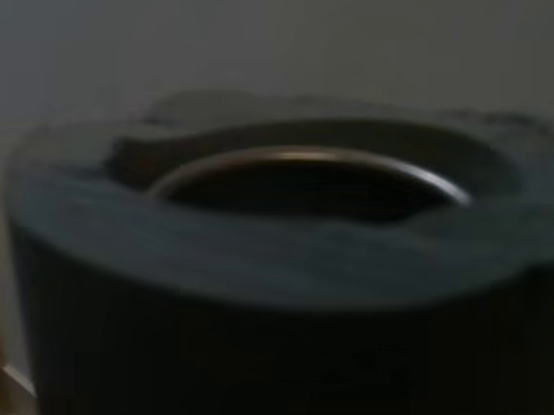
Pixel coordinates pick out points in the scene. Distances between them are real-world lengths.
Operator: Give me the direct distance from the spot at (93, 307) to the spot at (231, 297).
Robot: 2.0cm
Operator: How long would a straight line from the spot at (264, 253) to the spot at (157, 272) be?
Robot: 1.7cm
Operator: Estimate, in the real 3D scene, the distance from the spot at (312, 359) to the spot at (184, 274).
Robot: 2.1cm
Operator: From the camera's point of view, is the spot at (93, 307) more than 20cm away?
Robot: nope
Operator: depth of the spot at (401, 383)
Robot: 11.6cm
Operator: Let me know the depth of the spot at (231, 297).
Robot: 10.1cm
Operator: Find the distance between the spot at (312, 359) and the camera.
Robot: 10.5cm
